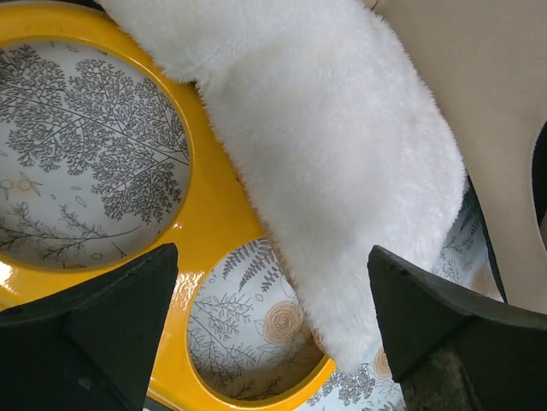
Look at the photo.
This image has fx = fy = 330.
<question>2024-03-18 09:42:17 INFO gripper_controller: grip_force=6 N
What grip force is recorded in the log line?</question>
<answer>The recorded grip force is 6 N.</answer>
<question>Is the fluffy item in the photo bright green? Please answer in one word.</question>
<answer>No</answer>
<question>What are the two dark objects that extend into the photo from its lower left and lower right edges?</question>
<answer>The gripper's fingers.</answer>
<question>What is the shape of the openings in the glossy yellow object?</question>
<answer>Round.</answer>
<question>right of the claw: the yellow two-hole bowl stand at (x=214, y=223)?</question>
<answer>nope</answer>
